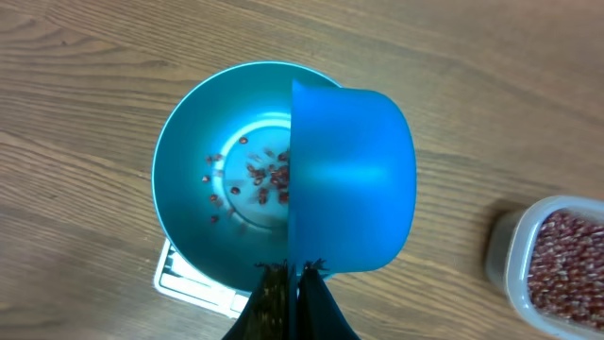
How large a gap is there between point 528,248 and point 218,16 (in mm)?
367

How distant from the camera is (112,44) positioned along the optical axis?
32.1 centimetres

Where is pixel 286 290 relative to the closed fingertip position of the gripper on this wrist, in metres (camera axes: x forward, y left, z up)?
(-0.020, 0.003, 0.005)

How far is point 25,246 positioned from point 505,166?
0.51m

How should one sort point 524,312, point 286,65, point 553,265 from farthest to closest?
point 553,265, point 524,312, point 286,65

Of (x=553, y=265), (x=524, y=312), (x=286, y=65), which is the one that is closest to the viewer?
(x=286, y=65)

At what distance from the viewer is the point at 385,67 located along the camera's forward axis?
1.084 ft

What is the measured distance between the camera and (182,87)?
1.053 ft

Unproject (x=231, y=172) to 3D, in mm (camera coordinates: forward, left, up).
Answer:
(279, 61, -3)

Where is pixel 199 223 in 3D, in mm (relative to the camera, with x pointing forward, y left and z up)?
(247, 80, -44)

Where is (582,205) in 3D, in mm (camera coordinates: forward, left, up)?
(255, -238, -31)

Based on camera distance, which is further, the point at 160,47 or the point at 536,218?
the point at 160,47

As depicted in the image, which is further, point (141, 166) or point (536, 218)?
point (141, 166)

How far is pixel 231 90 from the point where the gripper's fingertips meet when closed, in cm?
18.2

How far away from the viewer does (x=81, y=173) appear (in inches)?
12.26

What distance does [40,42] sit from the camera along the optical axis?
318 mm

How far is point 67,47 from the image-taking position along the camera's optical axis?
0.32m

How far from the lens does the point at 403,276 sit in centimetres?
31.7

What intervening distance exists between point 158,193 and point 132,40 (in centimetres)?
20.3

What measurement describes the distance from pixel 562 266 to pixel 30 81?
1.811ft

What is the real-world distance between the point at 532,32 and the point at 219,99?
13.88 inches

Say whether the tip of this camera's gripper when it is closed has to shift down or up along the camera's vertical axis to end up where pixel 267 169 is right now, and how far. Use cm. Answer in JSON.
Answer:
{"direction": "up", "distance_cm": 3.4}

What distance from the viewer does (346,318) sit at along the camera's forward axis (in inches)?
12.29

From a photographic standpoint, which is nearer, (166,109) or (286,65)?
(286,65)

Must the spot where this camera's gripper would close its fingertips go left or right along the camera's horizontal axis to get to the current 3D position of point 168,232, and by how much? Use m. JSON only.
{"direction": "left", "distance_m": 0.091}

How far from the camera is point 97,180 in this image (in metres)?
0.31

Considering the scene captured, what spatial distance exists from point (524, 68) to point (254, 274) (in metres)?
0.36
